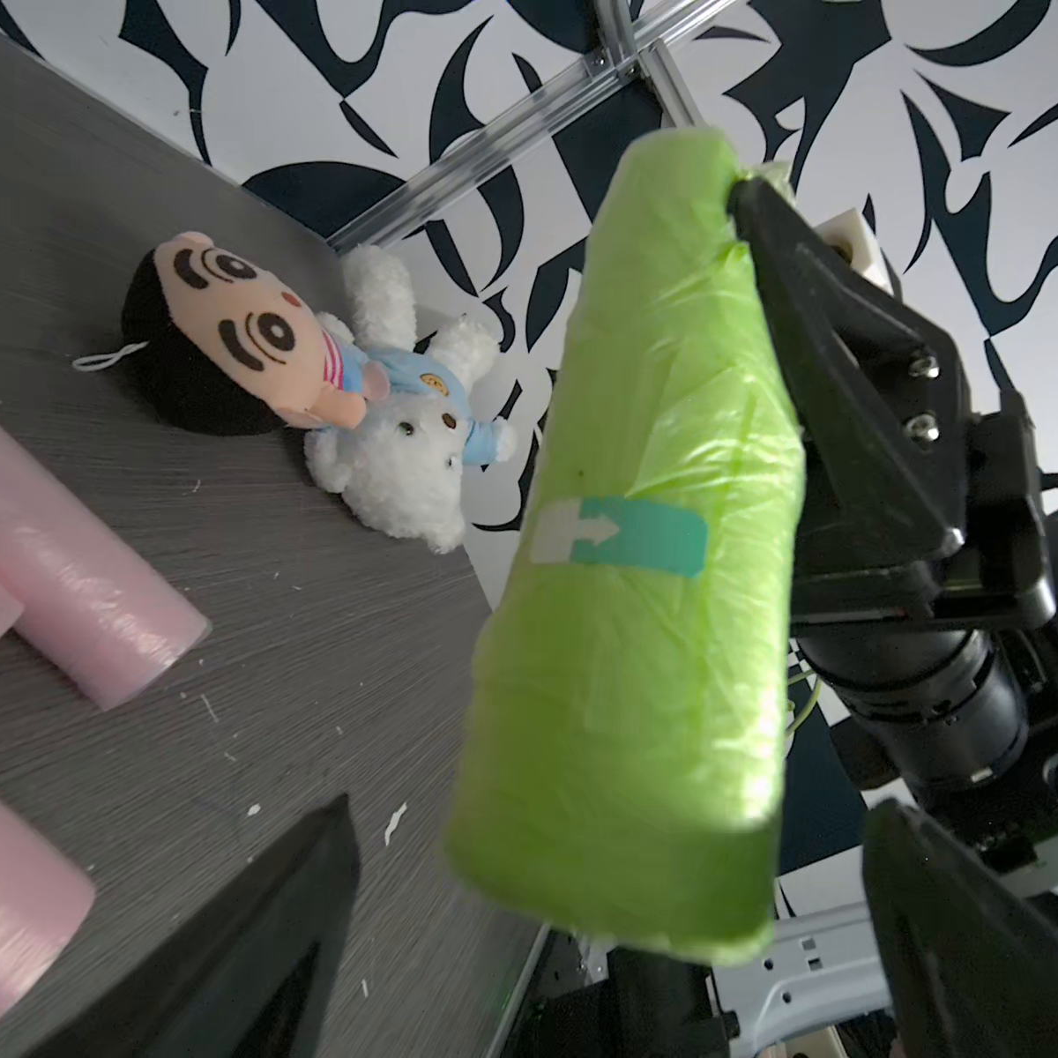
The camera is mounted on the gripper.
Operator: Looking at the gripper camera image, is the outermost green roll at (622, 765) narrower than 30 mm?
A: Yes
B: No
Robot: B
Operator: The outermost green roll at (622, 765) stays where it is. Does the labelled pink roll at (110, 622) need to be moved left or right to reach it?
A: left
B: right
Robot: B
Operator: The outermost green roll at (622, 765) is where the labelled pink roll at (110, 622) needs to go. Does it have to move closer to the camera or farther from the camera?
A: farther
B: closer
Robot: B
